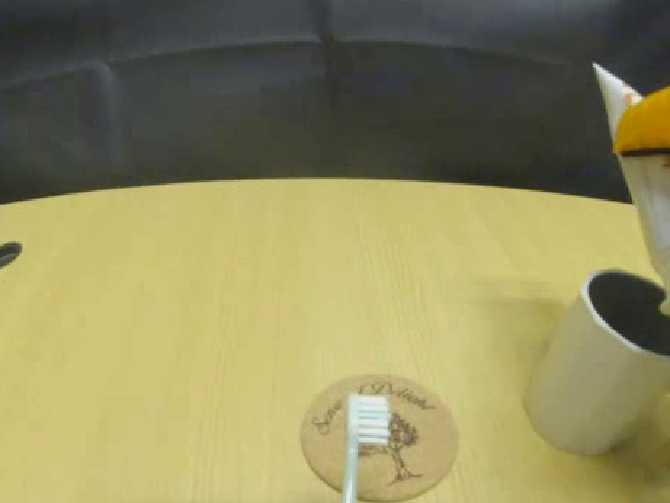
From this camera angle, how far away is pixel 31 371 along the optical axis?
1.038 feet

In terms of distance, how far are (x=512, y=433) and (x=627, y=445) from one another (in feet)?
0.313

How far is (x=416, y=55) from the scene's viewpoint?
0.643 metres

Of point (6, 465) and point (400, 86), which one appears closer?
point (6, 465)

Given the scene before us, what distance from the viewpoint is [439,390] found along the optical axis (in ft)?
1.021

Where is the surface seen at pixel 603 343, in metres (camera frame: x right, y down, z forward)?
(0.151, 0.051, 0.225)

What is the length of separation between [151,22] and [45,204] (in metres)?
0.354

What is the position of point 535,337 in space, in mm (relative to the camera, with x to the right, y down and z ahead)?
(172, 78, 366)

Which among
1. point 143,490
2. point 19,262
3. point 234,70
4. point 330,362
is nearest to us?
point 143,490

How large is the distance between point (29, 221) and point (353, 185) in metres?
0.463

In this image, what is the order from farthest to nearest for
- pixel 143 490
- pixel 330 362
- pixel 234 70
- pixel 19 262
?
pixel 234 70 → pixel 19 262 → pixel 330 362 → pixel 143 490

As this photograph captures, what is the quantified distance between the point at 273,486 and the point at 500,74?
681 mm

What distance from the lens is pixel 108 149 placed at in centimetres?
71.5

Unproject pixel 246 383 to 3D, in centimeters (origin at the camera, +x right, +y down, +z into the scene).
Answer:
(-6.4, 10.4, 31.4)

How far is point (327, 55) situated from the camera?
0.647m

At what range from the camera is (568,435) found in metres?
0.254

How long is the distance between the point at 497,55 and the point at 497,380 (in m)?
0.558

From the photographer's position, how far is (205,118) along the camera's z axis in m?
0.695

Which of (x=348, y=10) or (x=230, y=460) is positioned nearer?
(x=230, y=460)

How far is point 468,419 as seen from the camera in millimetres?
288

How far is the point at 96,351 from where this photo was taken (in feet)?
1.110

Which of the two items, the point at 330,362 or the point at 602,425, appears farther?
the point at 330,362

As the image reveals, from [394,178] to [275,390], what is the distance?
52.3 centimetres
